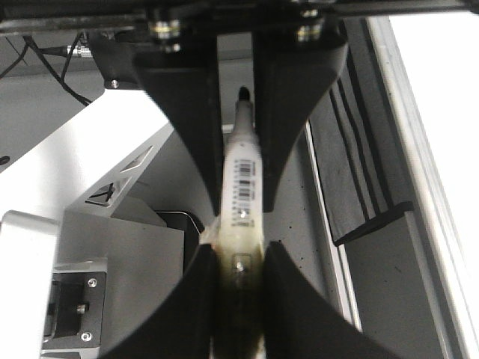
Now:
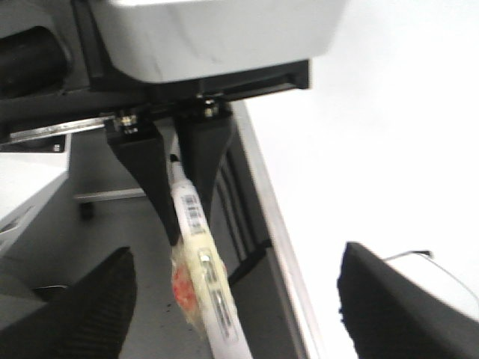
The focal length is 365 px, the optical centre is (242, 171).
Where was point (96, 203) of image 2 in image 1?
hidden
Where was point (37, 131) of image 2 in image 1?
moved
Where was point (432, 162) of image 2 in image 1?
out of view
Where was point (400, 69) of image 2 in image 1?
out of view
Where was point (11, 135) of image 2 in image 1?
moved
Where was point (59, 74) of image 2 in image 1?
moved
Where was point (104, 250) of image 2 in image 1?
hidden
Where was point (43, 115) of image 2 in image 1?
moved
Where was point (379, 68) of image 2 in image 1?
out of view
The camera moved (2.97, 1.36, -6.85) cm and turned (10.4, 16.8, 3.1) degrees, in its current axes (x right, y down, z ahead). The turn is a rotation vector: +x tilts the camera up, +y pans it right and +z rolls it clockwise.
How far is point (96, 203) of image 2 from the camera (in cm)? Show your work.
Match in image 1: hidden, so can't triangulate
Depth by eye ≈ 129.4 cm
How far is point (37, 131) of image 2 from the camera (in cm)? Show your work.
Match in image 1: it moved, so can't triangulate
Depth by eye ≈ 16.2 cm
